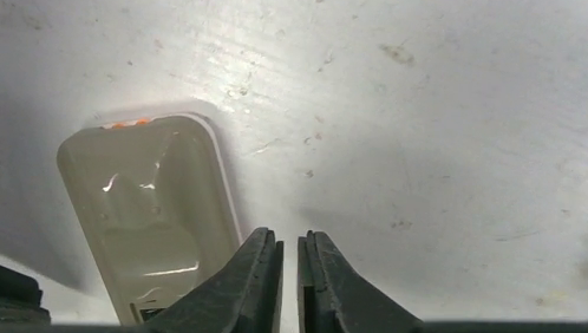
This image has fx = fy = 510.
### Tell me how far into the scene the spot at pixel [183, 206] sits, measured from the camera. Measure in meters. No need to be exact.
0.15 meters

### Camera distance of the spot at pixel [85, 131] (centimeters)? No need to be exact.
15 centimeters

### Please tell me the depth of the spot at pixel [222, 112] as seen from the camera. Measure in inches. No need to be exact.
6 inches

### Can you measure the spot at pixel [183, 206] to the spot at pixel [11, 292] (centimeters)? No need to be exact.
7 centimeters

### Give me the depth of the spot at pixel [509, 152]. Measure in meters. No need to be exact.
0.15 meters

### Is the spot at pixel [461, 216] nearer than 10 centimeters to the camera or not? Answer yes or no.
No

